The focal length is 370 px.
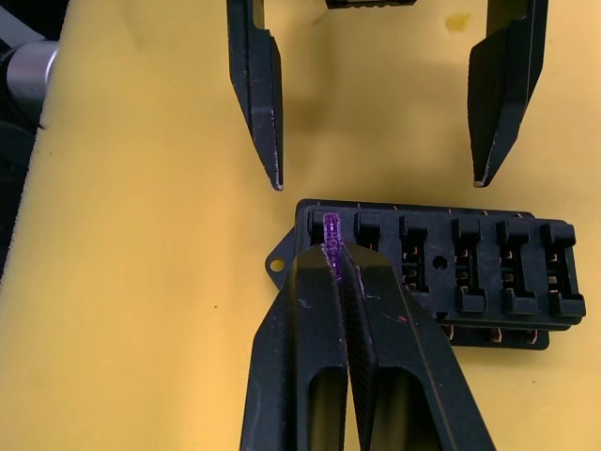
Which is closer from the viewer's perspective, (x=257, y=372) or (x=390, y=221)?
(x=257, y=372)

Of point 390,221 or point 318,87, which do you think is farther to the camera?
point 318,87

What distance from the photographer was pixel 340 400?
0.06 meters

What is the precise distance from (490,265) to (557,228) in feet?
0.08

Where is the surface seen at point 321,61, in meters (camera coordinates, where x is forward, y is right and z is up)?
(0.172, 0.010, 0.076)

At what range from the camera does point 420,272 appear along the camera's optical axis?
12.4 centimetres

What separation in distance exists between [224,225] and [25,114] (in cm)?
22.8

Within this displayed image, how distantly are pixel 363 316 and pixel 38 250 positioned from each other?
0.14m

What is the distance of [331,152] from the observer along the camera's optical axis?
0.16 meters

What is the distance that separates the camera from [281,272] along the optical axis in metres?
0.14

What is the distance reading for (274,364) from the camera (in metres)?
0.06

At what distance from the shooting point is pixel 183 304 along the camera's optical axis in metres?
0.14

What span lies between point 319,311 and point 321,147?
10.5 cm

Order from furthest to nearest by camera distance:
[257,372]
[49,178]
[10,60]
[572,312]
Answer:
[10,60] > [49,178] > [572,312] > [257,372]

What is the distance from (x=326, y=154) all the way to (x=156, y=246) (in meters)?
0.08

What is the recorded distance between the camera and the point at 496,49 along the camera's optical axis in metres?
0.12

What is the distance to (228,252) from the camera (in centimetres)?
14.7

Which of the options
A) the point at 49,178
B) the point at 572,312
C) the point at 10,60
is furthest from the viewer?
the point at 10,60

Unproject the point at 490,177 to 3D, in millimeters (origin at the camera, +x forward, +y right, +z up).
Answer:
(133, 69, 17)

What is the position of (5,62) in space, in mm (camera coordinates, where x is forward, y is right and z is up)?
(276, -226, 123)

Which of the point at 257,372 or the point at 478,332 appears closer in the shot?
the point at 257,372

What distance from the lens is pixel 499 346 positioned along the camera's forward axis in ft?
0.43

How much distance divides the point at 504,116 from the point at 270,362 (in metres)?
0.11
